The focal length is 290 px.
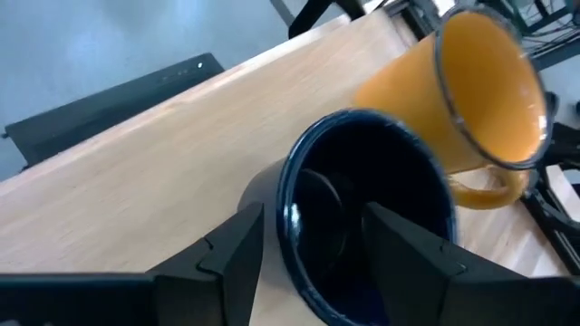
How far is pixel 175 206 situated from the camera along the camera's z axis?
176mm

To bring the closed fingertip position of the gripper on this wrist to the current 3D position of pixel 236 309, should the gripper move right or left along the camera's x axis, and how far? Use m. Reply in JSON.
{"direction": "left", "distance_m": 0.023}

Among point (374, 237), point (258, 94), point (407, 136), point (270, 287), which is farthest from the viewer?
point (258, 94)

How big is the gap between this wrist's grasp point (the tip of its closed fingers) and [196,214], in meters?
0.100

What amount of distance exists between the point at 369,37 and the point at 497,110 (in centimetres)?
13.0

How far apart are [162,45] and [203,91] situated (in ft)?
3.205

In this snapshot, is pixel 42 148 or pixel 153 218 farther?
pixel 42 148

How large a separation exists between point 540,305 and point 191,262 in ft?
0.195

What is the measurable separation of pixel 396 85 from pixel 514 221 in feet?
1.717

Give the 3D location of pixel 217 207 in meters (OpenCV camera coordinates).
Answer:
(-0.048, 0.027, 0.187)

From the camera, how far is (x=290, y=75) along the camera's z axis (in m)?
0.233

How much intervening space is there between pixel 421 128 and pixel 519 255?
52.5 centimetres

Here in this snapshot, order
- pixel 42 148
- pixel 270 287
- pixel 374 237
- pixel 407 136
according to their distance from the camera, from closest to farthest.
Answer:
pixel 374 237
pixel 407 136
pixel 270 287
pixel 42 148

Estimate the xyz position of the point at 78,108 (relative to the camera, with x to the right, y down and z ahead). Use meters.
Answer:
(-0.375, -0.101, 0.509)

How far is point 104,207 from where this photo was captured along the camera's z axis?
16.1cm

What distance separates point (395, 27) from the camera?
305 mm

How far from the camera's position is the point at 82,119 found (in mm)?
497

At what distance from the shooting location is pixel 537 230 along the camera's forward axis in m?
0.582

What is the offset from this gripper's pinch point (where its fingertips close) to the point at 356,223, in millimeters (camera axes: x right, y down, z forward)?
(28, 15, 63)

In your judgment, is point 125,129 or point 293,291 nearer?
point 125,129

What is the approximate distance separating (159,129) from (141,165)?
0.081 feet

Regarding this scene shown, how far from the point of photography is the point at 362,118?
0.444 feet

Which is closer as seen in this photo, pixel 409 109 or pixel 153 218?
pixel 153 218

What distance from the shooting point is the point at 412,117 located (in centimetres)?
19.4

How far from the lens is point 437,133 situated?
0.182m

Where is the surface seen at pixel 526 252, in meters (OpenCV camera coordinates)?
(0.444, 0.165, 0.552)

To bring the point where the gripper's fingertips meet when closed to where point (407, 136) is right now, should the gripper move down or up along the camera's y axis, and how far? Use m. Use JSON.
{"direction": "up", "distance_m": 0.033}
